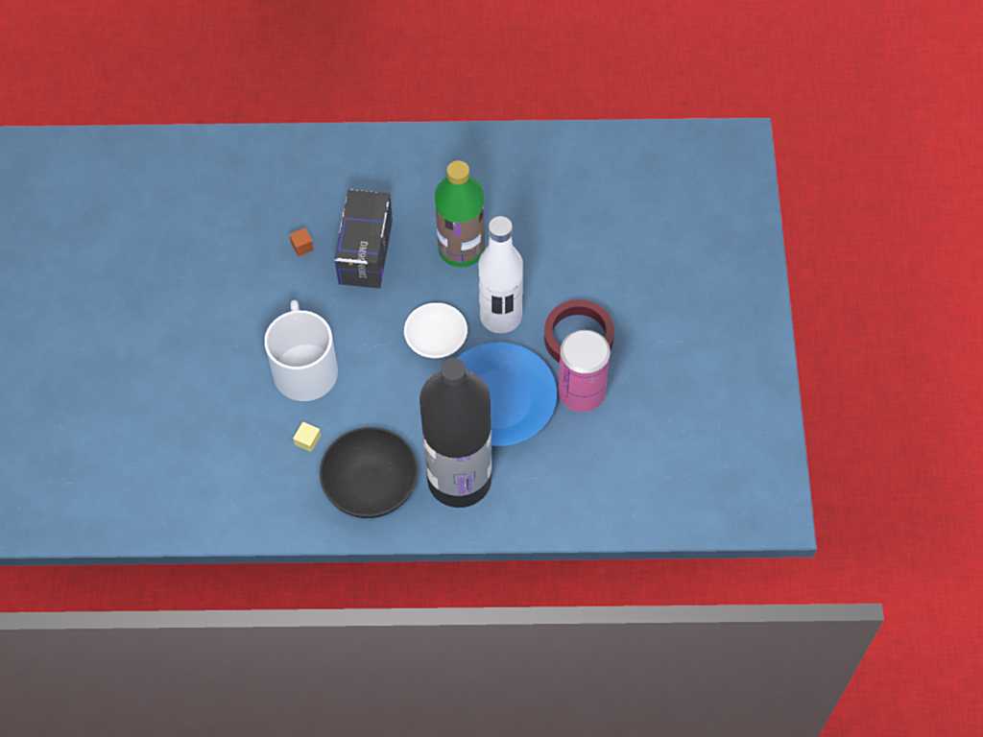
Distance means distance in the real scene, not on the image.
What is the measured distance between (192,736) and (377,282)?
2.231 ft

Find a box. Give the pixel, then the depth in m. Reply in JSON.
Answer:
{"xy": [364, 239], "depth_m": 2.406}

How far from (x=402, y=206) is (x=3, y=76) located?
1422 mm

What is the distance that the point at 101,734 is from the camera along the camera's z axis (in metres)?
2.27

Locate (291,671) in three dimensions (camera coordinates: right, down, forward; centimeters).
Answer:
(-24.1, 36.5, 204.8)

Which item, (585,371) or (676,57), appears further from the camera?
(676,57)

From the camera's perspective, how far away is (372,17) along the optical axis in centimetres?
362.7

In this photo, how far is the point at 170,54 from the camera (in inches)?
141.12

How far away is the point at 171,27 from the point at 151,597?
129.2 cm

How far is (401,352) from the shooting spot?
2.40 meters

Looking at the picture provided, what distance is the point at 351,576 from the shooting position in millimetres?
3019

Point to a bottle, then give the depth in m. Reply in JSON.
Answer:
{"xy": [457, 435], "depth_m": 2.090}

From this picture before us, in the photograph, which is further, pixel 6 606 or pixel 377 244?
pixel 6 606

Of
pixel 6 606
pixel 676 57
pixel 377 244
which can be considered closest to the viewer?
pixel 377 244

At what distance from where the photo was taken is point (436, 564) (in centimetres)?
302.8

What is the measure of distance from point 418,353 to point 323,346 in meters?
0.14

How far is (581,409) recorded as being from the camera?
7.673 ft

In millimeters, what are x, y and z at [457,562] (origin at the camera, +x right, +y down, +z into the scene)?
(-61, 347, 3030)

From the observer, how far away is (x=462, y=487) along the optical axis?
2225 mm
